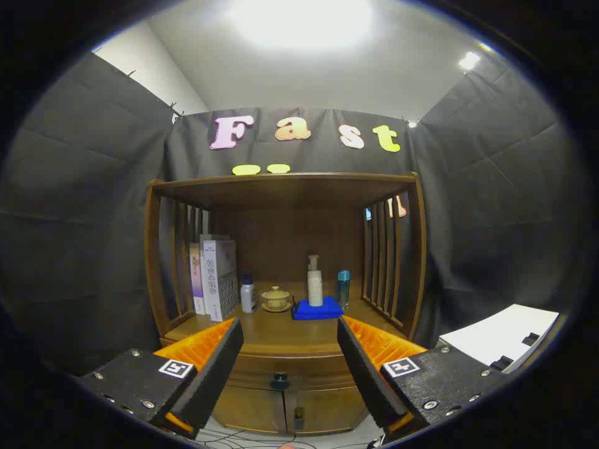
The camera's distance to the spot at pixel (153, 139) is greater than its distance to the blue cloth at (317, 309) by 42.9 cm.
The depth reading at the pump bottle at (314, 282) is 57.6 cm.
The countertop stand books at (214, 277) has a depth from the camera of 44.9 cm.
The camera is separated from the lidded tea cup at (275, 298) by 52.7 cm.
